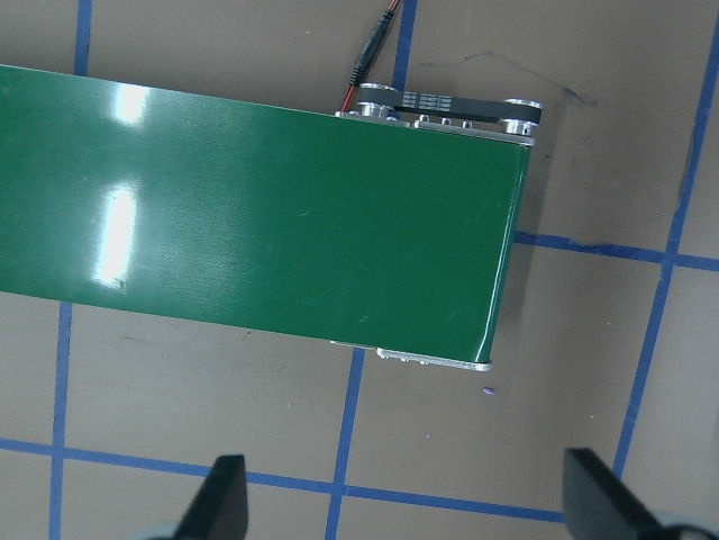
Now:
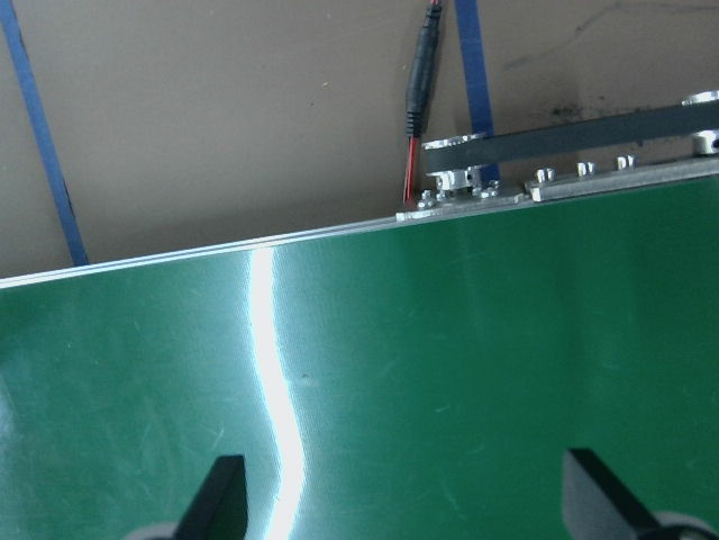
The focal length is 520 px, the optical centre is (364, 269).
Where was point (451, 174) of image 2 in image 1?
[372, 105]
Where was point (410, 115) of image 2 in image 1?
[356, 70]
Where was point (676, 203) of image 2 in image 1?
[485, 151]
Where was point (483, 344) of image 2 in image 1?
[363, 205]
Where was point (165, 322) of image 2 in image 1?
[159, 134]
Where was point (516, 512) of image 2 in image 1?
[352, 319]
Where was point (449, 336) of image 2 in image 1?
[345, 195]
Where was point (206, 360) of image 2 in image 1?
[179, 169]
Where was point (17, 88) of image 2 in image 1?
out of view
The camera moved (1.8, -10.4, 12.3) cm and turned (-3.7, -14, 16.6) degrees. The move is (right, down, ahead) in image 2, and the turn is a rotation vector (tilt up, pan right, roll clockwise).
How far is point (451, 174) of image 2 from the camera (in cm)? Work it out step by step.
Same point in image 1: (372, 105)
Lens distortion: small
Without the rotation = (372, 105) rotated by (3.7, 14, -16.6) degrees = (447, 49)
Disparity in y = 49 − 174 = -125 px
Pixels from centre = 49 − 269 = -220 px
Depth = (focal length × move down − pixels from centre × move ahead) ÷ disparity = (520 × (-10.4) − (-220) × 12.3) ÷ (-125) = (-5408 − (-2706)) ÷ (-125) = -2702 ÷ (-125) = 21.6 cm
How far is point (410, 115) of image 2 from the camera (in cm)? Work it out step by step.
Same point in image 1: (356, 70)
Lens distortion: small
Without the rotation = (356, 70) rotated by (3.7, 14, -16.6) degrees = (420, 20)
Disparity in y = 20 − 115 = -95 px
Pixels from centre = 20 − 269 = -249 px
Depth = (focal length × move down − pixels from centre × move ahead) ÷ disparity = (520 × (-10.4) − (-249) × 12.3) ÷ (-95) = (-5408 − (-3062.7)) ÷ (-95) = -2345.3 ÷ (-95) = 24.7 cm
